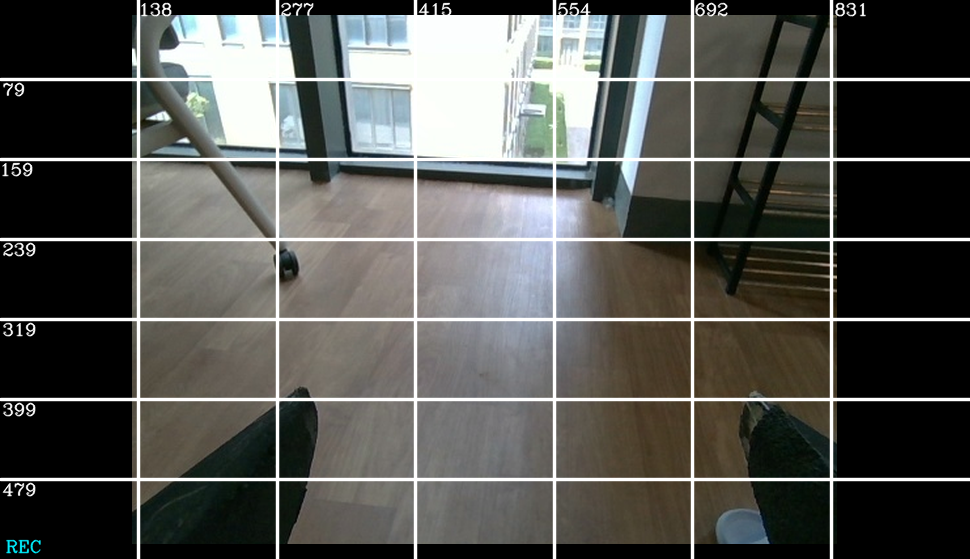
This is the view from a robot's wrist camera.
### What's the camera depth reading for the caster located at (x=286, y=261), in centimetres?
106.4 cm

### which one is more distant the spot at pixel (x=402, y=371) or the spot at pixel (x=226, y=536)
The spot at pixel (x=402, y=371)

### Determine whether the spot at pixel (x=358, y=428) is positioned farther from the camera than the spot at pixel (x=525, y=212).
No

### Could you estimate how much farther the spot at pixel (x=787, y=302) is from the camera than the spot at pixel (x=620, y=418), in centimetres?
26.6 cm

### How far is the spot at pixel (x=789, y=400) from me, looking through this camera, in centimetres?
77.9 cm

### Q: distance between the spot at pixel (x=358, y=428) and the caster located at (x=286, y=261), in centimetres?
47.9 cm

